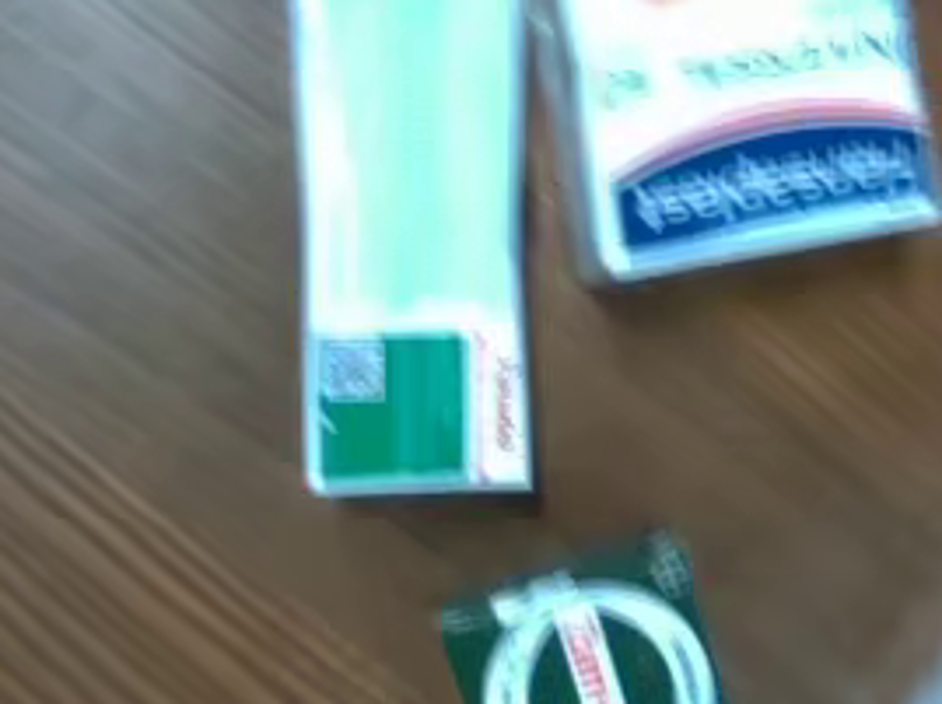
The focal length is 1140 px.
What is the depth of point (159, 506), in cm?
28.5
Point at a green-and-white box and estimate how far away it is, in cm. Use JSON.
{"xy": [407, 15], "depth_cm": 25.2}
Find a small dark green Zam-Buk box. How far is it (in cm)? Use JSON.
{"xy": [579, 646], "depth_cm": 27.1}
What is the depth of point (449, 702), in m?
0.296
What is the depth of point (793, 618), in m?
0.304
